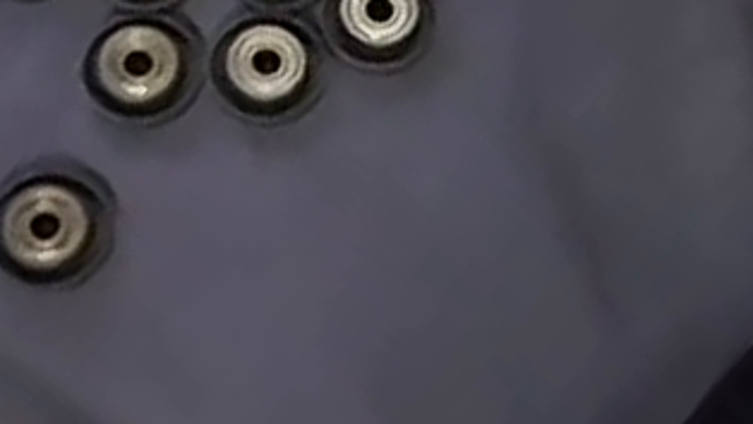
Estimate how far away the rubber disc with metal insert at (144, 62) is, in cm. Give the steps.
Opposite edges: (83, 68), (191, 68)
Real size ~ 3.0 cm
Apparent size = 191 - 83 = 108 px
Focal length ~ 1510 px
Distance from the camera = focal length * real size / apparent size = 1510 * 3.0 / 108 = 41.9 cm
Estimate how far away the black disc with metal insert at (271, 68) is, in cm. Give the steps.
Opposite edges: (212, 68), (318, 68)
Real size ~ 3.0 cm
Apparent size = 318 - 212 = 106 px
Distance from the camera = focal length * real size / apparent size = 1510 * 3.0 / 106 = 42.7 cm
